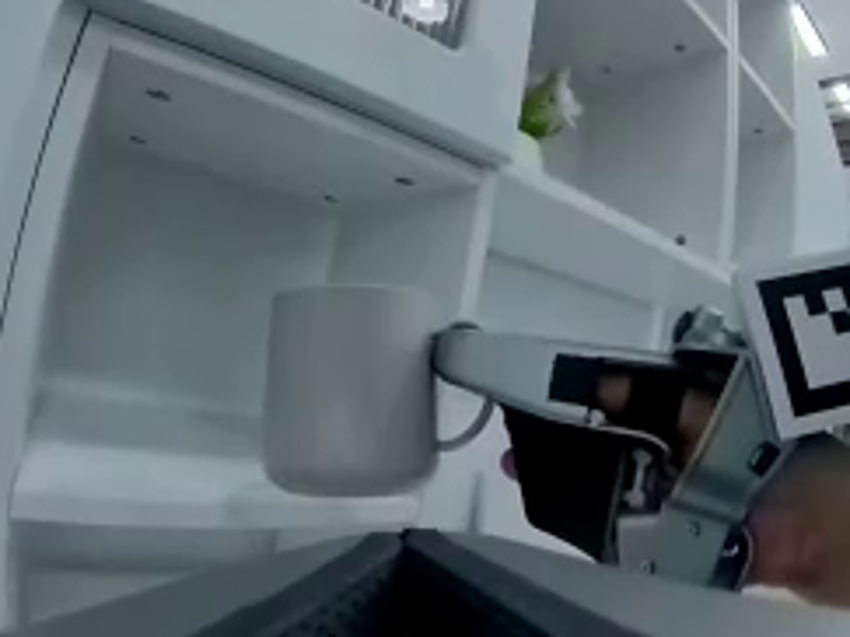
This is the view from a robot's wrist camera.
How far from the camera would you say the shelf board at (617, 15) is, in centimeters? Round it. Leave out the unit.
62
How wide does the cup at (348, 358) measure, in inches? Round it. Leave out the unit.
3
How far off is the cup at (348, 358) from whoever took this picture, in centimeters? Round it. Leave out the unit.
24
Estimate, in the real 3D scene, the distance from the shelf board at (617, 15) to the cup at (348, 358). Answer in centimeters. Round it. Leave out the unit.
61
